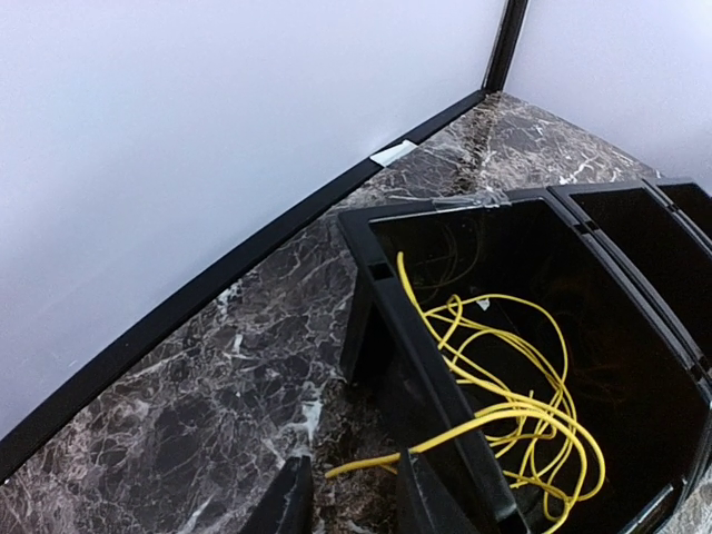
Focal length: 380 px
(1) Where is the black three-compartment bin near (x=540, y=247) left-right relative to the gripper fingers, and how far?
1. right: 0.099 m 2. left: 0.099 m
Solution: 1
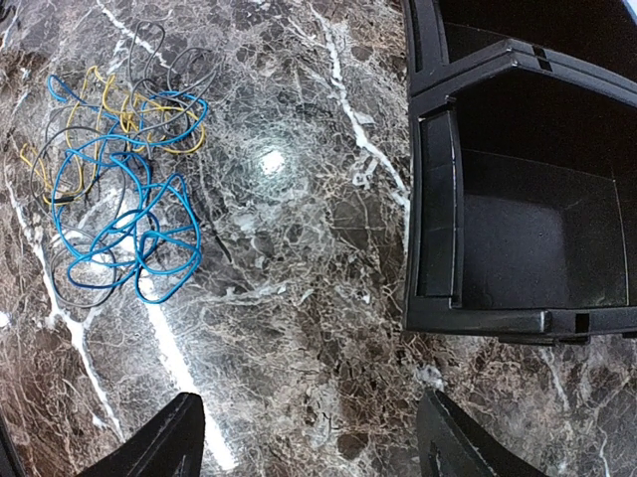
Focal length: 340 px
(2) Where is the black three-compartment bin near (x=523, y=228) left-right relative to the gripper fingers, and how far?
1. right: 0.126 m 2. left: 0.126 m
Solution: 1
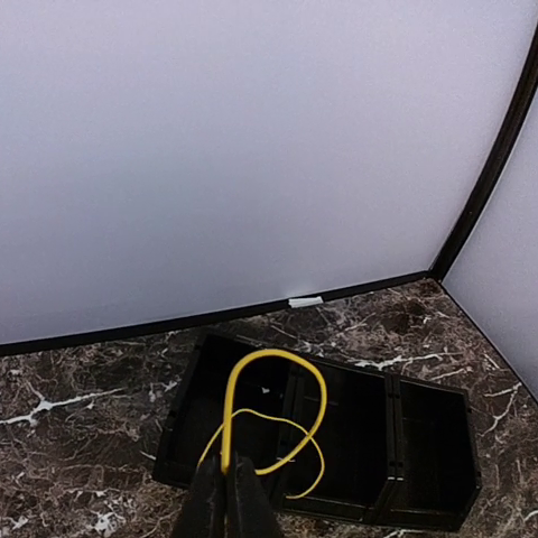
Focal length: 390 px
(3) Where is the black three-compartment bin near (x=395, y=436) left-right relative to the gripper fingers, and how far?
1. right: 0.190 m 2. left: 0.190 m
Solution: 1
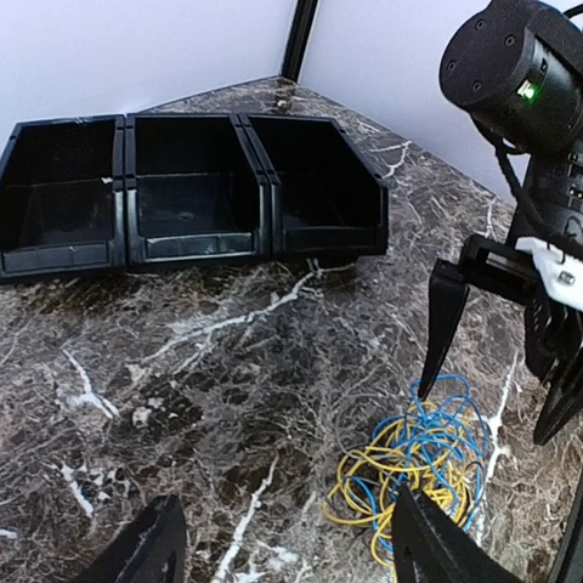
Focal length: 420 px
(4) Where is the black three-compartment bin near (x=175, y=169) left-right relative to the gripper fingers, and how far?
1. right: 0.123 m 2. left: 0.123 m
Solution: 2
